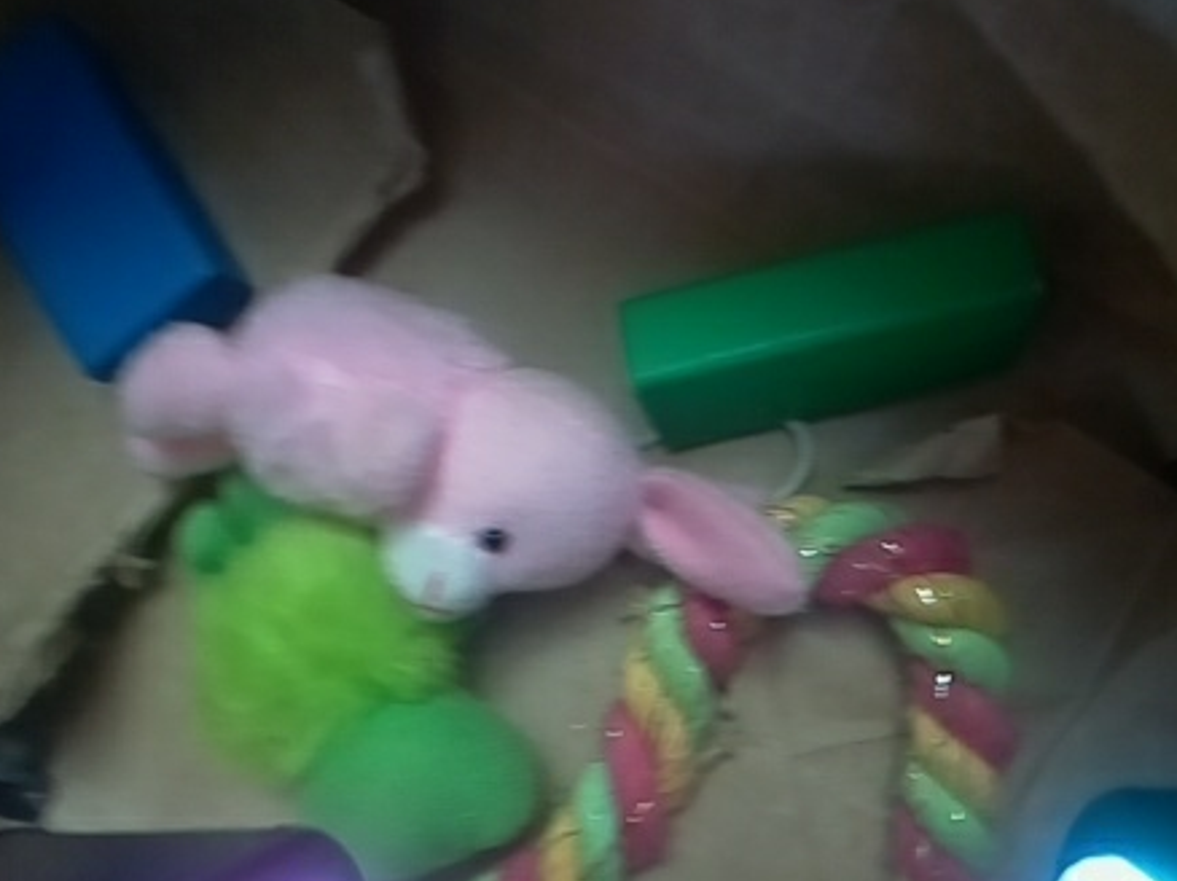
Between the pink plush ear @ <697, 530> and the green block @ <877, 323>, which one is actually smaller? Answer in JSON. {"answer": "pink plush ear"}
Reply with right or left: which side of the green block @ <877, 323> is the pink plush bunny on in the image? Answer in JSON. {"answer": "left"}
Starting at the green block @ <877, 323> in the picture, would you move down or up to reach the pink plush ear? Answer in JSON. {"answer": "down"}
